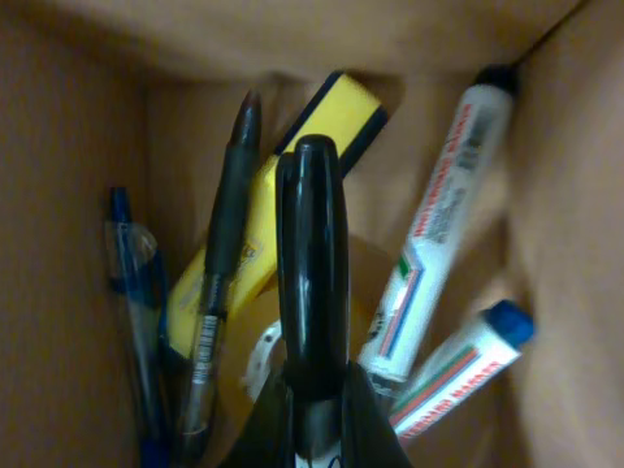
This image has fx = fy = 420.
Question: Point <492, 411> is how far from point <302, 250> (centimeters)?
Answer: ~11.5 cm.

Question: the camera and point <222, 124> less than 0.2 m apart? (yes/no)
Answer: Yes.

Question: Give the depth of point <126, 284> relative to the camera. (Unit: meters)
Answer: ~0.130 m.

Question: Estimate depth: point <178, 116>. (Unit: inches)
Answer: ~5.9 in.

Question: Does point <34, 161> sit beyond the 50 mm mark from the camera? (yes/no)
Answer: Yes.

